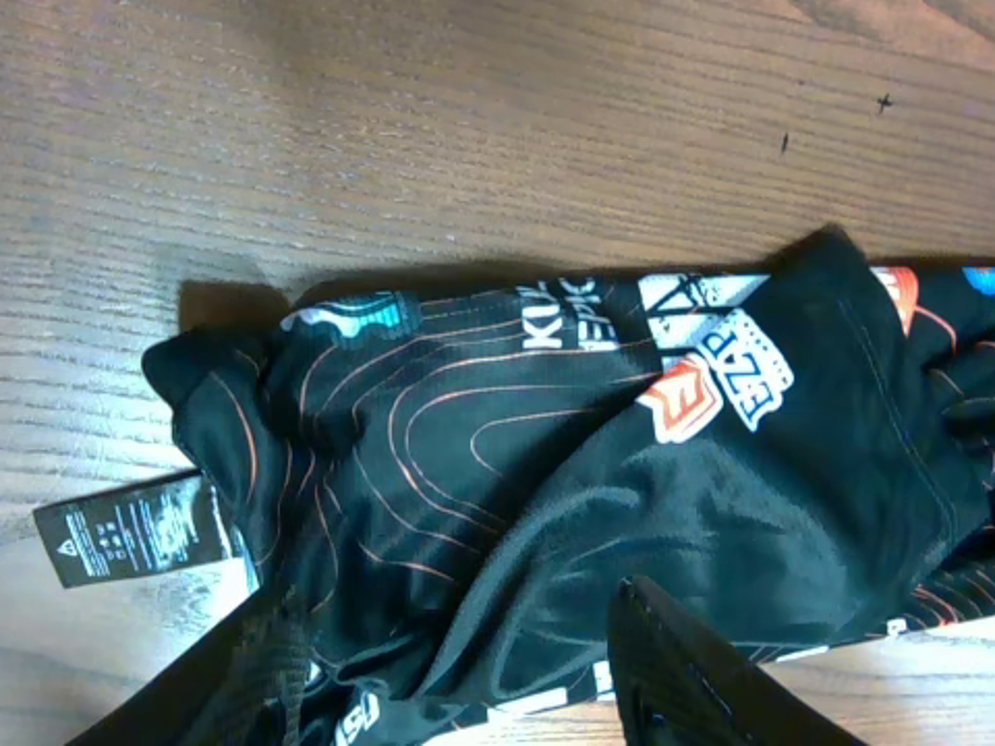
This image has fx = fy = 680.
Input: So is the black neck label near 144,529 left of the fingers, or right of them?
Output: left
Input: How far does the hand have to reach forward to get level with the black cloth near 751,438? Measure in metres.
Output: approx. 0.119 metres
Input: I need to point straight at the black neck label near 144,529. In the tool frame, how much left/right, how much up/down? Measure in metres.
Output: left: 0.101 metres; down: 0.068 metres
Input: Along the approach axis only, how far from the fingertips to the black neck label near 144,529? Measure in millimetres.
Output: approx. 101 millimetres
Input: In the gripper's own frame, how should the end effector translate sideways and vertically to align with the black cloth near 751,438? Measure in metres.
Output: right: 0.097 metres; down: 0.044 metres
